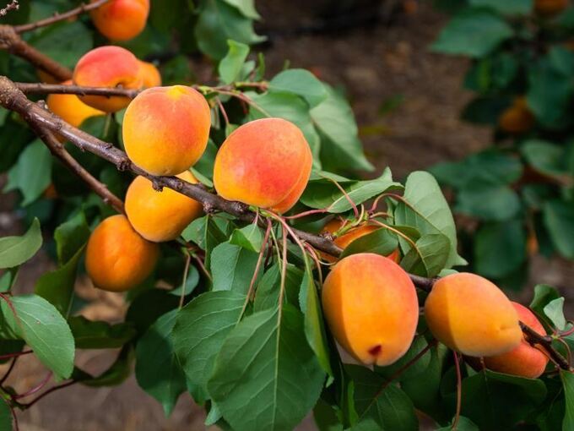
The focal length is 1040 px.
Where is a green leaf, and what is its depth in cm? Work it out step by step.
Position in the image: (159, 363)
Opposite edges: (158, 319), (165, 415)
Size in the image = √((165 − 158)² + (415 − 319)²) = 96 px
Real size ≈ 5.2 cm
Distance from the camera = focal length × real size / size in the image = 1040 × 5.2 / 96 = 56.3 cm
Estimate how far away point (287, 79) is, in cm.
62.9
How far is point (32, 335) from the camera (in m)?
0.494
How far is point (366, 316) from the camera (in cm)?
44.3
